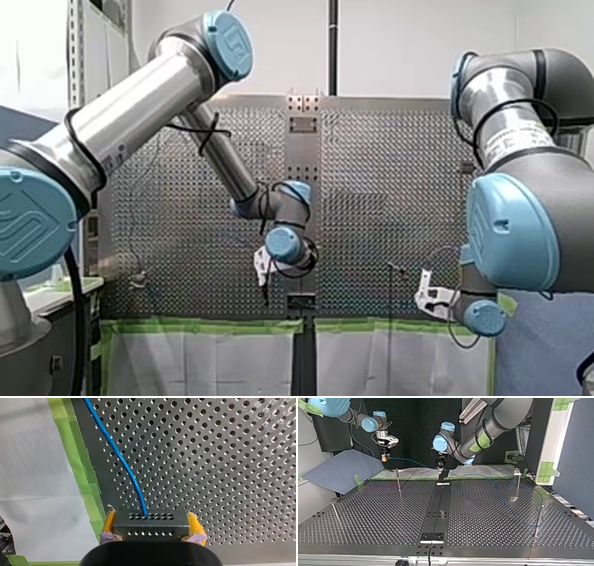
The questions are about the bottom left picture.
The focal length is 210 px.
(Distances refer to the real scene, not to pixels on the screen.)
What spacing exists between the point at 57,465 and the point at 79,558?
0.863 feet

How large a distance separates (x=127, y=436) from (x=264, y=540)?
33.6cm

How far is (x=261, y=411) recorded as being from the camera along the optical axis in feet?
0.996

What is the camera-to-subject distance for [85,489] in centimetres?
42.1

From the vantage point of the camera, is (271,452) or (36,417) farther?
(36,417)

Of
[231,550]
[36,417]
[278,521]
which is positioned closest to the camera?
[36,417]

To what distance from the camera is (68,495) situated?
0.437 m

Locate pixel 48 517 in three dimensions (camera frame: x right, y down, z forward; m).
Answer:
(-0.231, 0.068, 0.486)

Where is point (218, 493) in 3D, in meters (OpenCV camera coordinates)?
(0.126, 0.010, 0.382)

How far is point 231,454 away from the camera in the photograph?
343 millimetres

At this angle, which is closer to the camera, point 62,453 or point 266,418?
point 266,418

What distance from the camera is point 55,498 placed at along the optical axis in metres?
0.450

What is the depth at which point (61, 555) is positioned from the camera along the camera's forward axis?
1.793 ft

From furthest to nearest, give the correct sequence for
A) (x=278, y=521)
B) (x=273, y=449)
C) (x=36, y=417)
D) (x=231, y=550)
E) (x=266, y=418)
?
1. (x=231, y=550)
2. (x=278, y=521)
3. (x=36, y=417)
4. (x=273, y=449)
5. (x=266, y=418)

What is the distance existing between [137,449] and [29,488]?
269mm

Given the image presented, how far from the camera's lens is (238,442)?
33.1 cm

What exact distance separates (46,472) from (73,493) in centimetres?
6.6

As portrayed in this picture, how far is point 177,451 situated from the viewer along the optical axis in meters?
0.352

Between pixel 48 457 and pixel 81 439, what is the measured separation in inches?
3.40

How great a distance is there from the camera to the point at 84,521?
46.8 centimetres

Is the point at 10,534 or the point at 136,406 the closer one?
the point at 136,406

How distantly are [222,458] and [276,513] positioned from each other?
0.495 ft

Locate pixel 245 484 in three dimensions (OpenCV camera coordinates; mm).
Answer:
(167, -6, 366)
